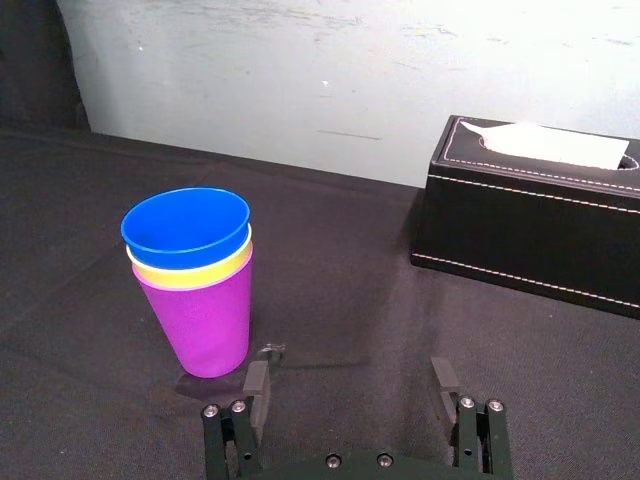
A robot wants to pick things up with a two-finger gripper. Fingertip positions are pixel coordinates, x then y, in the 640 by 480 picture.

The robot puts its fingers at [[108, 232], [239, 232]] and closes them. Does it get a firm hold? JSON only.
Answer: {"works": false, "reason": "finger_hits_object"}

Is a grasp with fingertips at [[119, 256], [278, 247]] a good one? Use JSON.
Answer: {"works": true}

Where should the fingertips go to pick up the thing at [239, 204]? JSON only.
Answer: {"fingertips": [[112, 279], [270, 246]]}

